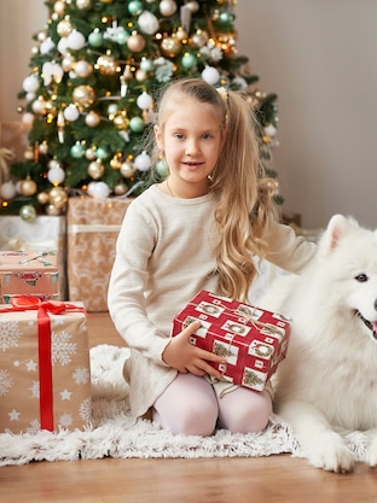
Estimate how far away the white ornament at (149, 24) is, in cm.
367.8
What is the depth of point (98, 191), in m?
3.760
